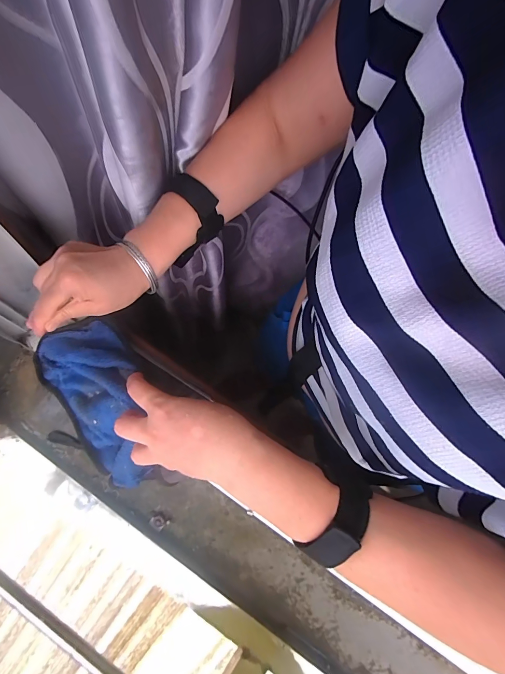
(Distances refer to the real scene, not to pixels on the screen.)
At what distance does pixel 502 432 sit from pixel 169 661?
180.9 centimetres

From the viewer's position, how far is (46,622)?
31.3 cm

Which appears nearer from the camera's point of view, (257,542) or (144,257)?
(144,257)

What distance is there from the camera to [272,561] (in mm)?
361

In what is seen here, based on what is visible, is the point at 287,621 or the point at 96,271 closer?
the point at 96,271

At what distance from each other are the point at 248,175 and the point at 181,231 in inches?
3.34

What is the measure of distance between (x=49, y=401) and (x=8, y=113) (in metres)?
0.292

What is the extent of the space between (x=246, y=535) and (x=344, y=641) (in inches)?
6.51

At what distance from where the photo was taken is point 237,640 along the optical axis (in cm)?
33.9

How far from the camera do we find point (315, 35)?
274 mm

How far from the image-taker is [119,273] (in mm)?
298

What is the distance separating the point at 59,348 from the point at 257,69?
370 mm

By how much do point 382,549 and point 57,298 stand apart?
0.312 metres

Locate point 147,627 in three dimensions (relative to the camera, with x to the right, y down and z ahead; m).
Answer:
(-0.451, 1.241, 1.231)

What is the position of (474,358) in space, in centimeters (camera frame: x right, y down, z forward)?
(11.4, 1.4, 18.5)

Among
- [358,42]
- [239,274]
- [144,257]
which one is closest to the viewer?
[358,42]

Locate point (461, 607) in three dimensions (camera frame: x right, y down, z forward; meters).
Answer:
(0.118, 0.157, 0.189)

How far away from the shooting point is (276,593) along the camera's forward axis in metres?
0.361

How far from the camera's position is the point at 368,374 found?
0.721 ft

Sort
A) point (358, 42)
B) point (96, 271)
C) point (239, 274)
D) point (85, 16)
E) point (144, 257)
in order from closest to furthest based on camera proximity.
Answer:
point (85, 16) → point (358, 42) → point (96, 271) → point (144, 257) → point (239, 274)

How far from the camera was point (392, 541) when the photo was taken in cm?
20.5

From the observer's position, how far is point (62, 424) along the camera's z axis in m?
0.369

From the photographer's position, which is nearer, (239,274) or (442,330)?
(442,330)
